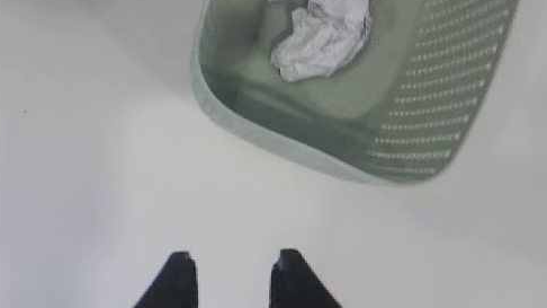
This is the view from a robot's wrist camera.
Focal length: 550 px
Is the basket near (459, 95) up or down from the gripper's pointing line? down
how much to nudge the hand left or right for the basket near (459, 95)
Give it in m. right 0.130
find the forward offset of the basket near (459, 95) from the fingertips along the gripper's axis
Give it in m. 0.190
